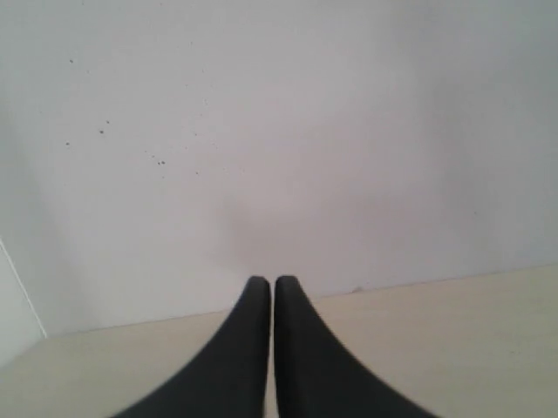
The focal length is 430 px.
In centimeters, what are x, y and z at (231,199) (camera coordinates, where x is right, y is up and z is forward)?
(-7.9, -1.4, 72.6)

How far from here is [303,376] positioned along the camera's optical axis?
0.231ft

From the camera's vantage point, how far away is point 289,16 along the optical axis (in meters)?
0.602

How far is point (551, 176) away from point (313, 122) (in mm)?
326

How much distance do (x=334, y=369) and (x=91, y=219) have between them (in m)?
0.842

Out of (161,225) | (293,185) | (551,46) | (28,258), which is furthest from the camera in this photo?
(28,258)

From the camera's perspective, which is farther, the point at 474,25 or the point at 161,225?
the point at 161,225

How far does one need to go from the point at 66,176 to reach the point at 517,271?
77.9cm

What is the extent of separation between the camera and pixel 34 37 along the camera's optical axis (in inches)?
28.97

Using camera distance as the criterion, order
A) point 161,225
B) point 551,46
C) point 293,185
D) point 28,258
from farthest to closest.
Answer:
point 28,258, point 161,225, point 293,185, point 551,46

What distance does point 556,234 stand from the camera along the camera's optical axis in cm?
59.5

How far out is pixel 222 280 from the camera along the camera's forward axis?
2.609 ft

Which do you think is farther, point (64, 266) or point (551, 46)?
point (64, 266)

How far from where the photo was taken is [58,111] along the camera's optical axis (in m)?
0.771

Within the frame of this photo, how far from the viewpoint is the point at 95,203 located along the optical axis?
0.815m

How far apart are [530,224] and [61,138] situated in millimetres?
780

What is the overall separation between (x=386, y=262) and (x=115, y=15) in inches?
22.79

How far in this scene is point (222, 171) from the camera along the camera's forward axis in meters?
0.713

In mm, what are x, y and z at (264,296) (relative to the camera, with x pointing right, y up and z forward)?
(-3, -25, 102)

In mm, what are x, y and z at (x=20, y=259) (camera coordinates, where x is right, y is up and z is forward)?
(-547, -146, 922)

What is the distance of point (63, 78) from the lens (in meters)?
0.746

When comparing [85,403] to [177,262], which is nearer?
[85,403]

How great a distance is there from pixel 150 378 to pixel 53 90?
0.518m
